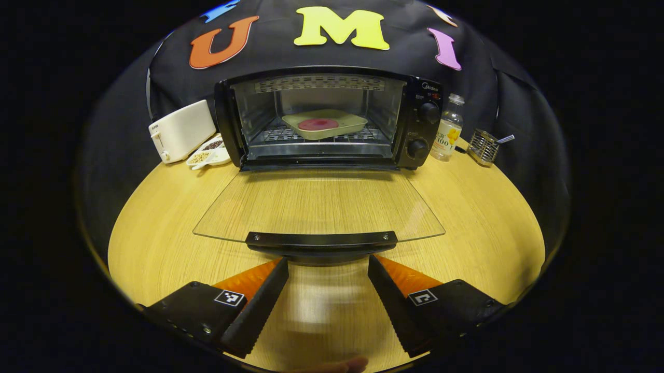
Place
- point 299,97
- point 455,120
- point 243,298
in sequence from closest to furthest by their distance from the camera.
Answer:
point 243,298 → point 455,120 → point 299,97

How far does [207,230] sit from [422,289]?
0.829 feet

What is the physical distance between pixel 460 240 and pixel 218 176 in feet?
1.42

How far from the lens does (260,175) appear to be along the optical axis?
273 millimetres

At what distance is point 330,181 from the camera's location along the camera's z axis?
262 millimetres

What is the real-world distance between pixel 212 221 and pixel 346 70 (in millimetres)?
291

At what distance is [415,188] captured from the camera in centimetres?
25.1

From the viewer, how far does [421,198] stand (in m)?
0.23

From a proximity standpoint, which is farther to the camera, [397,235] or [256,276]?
[397,235]

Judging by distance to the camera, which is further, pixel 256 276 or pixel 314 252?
pixel 314 252

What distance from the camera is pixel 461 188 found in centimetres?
25.4

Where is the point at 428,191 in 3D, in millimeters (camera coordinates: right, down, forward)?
(166, 4, 245)

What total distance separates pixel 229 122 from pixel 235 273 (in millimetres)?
228

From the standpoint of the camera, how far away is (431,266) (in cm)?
14.8

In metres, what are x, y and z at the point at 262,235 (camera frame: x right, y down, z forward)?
(-0.061, 0.047, 0.137)

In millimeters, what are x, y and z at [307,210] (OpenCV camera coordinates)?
(-29, 31, 215)

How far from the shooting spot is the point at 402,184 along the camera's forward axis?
0.848ft

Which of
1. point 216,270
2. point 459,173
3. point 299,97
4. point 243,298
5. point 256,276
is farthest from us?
point 299,97

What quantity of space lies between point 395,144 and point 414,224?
5.39 inches

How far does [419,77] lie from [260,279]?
29.9cm

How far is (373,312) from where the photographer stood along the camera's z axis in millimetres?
114

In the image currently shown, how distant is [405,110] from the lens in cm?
18.6
